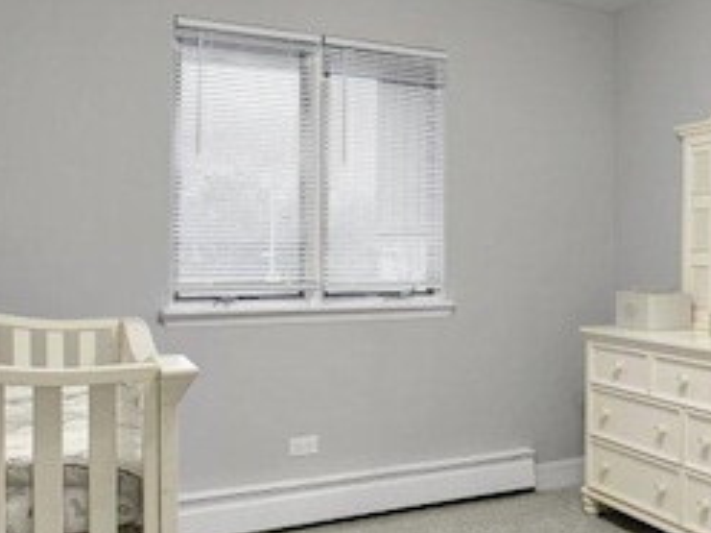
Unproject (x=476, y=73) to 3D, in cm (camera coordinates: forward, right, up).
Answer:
(428, 61, 96)

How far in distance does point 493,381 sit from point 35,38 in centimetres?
246

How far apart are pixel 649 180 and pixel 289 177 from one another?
1.75 meters

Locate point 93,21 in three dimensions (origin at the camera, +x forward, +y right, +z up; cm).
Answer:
(381, -99, 98)

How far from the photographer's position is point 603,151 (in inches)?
177

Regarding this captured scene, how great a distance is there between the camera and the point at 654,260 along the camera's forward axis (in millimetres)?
4154

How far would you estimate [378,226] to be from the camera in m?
4.21

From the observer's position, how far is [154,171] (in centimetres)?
389

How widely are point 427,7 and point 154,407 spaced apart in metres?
2.85

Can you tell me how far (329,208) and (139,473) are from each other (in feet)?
7.49

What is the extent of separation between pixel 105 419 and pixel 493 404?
2733 mm

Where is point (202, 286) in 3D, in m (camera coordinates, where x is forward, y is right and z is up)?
(3.99, -0.60, -0.08)

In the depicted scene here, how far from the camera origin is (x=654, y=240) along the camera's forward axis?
163 inches

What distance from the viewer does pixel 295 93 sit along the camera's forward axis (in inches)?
160

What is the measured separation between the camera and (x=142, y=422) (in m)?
1.94

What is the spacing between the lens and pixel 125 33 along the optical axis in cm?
385

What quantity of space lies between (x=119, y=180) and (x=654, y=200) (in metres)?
2.41

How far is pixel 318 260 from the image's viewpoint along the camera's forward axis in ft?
13.5
